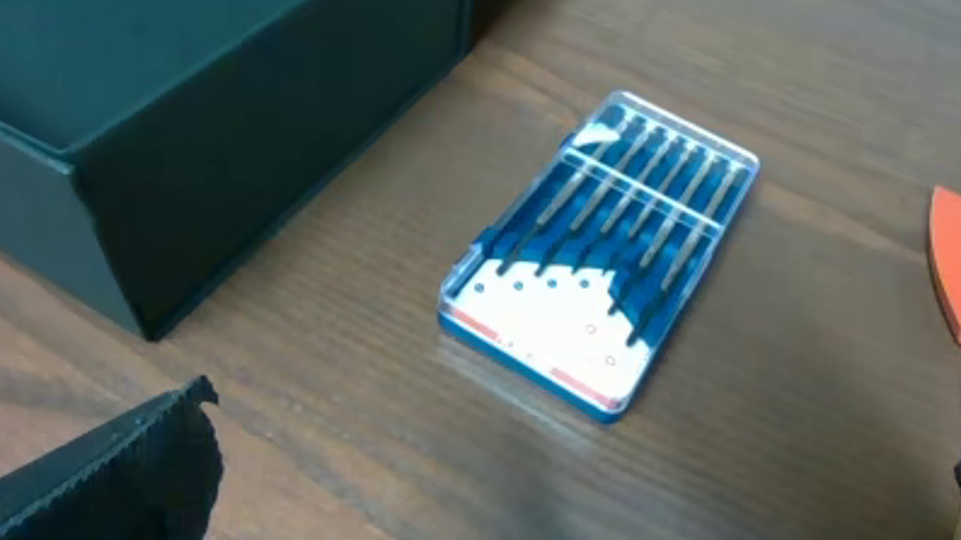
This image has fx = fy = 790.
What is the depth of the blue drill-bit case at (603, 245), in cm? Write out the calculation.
True size ≈ 7.0 cm
Opposite edges: (521, 198), (689, 295)
Size in the image = sqrt((689 - 521)^2 + (295 - 198)^2) = 194 px
Distance = focal length * true size / size in the image = 790 * 7.0 / 194 = 28.5 cm
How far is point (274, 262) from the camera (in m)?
0.263
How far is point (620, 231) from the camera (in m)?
0.290
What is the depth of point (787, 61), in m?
0.396
